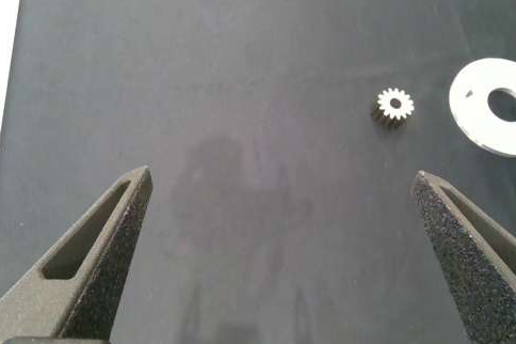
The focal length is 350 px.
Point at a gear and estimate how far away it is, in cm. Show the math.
Position in the image: (392, 109)
Endpoints: (384, 126), (401, 91)
Size in pixels = √((401 − 384)² + (126 − 91)²) = 39 px
True size ≈ 4.6 cm
Depth = focal length × true size ÷ size in pixels = 350 × 4.6 ÷ 39 = 41.3 cm
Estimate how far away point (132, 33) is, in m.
0.444
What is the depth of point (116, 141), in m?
0.397
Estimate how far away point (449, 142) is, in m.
0.420
